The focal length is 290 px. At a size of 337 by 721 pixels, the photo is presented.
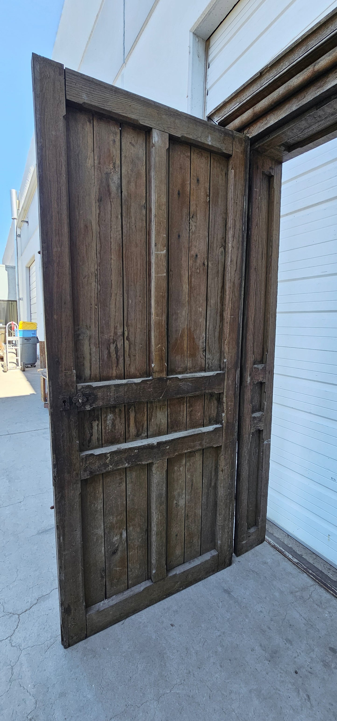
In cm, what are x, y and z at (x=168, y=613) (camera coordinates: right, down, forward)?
(0, 120, 139)

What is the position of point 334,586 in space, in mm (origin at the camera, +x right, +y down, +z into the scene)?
(880, 1198, 1559)

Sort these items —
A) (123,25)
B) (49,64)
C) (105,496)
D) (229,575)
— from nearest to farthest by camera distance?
(49,64), (105,496), (229,575), (123,25)

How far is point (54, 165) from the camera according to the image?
102cm

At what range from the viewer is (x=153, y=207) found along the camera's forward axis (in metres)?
1.23

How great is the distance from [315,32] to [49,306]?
4.52 feet

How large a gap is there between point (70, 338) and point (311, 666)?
5.31 feet

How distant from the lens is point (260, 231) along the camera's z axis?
1.61 metres

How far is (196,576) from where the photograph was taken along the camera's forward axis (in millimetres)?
1568

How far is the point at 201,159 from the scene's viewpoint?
1.37 meters

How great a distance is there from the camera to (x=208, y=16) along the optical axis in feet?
5.45

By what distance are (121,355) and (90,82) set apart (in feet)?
3.27

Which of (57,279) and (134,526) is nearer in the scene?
(57,279)

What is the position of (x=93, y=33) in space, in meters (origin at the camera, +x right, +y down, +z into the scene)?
(-0.84, -3.65, 3.29)

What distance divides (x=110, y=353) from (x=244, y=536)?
54.8 inches

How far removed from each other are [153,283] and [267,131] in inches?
37.2

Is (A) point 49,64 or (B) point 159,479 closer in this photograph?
(A) point 49,64

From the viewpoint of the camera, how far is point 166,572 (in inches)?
58.2

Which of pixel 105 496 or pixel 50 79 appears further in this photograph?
pixel 105 496

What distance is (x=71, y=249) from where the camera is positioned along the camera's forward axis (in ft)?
3.62

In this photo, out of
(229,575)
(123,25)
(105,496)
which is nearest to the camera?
(105,496)

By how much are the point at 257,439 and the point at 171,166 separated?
4.96 ft

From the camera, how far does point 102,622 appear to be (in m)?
1.31
